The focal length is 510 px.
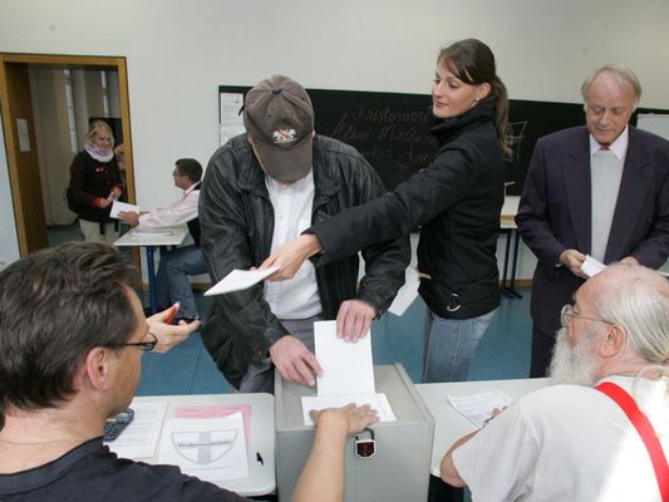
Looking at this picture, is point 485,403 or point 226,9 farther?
point 226,9

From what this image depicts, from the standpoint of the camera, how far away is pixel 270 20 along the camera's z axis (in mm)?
4703

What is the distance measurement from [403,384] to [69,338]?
2.93 ft

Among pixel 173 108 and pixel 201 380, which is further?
pixel 173 108

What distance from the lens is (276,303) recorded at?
160cm

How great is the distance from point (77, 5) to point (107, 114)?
161 inches

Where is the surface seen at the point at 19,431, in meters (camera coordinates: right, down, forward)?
(-0.48, 0.27, 0.79)

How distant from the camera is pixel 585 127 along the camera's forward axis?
205cm

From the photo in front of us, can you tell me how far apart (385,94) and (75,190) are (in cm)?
310

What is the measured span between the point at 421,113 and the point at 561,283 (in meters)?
3.37

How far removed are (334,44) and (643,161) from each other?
138 inches

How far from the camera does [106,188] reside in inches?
201

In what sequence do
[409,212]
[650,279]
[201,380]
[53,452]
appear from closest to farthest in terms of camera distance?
[53,452]
[650,279]
[409,212]
[201,380]

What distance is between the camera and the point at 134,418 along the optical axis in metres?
1.54

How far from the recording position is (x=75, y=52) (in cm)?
452

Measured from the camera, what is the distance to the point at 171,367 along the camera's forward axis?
3618mm

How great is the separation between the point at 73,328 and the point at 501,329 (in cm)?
415

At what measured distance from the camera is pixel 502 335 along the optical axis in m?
4.31

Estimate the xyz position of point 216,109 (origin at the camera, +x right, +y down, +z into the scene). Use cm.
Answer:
(-110, -132, 479)

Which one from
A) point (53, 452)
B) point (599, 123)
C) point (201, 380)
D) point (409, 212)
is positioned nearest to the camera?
point (53, 452)

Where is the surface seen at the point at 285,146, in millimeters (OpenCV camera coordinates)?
(-130, -279, 1361)

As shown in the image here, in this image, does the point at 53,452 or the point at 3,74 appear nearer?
the point at 53,452

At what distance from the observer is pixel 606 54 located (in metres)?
5.23
